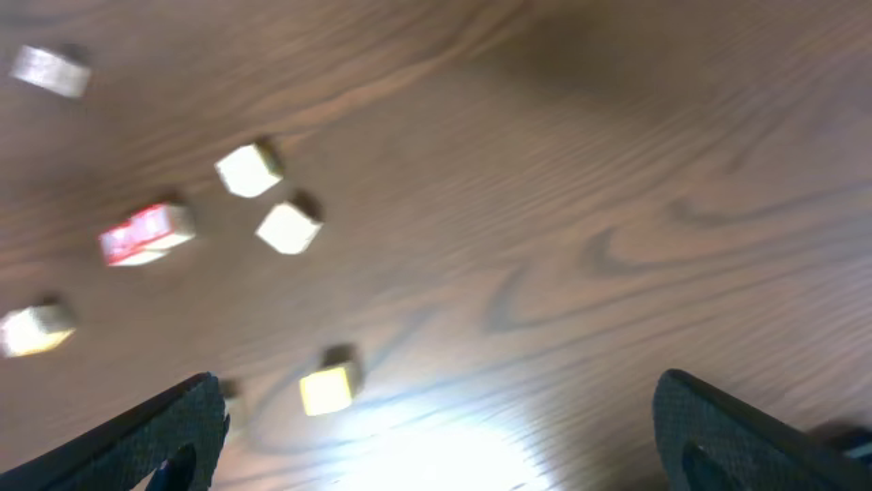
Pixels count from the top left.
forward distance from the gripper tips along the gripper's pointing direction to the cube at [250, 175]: 28.2 centimetres.
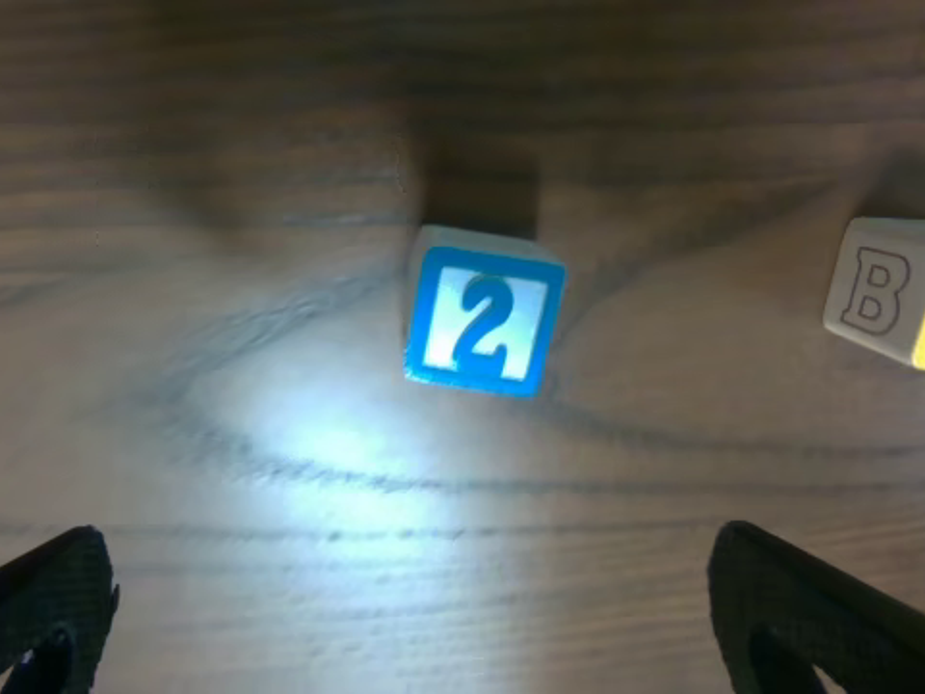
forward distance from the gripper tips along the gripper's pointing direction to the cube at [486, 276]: 5.0 centimetres.
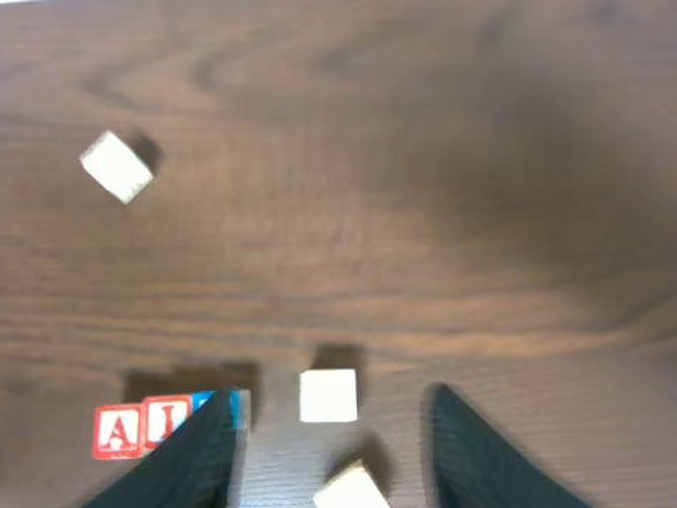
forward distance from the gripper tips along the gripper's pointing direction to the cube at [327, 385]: 14.7 centimetres.
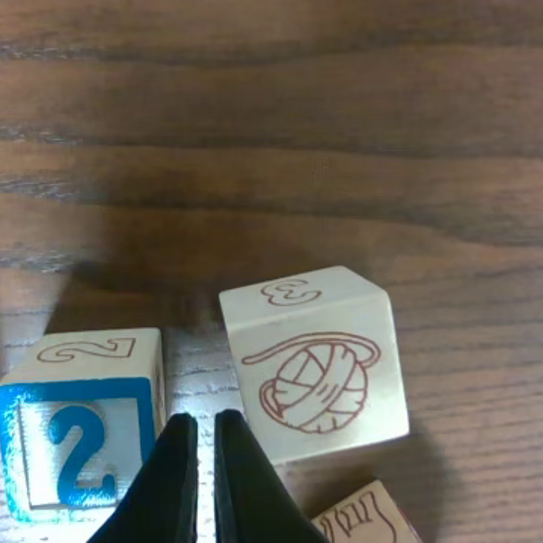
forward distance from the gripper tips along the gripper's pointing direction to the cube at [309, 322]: 0.5 centimetres.
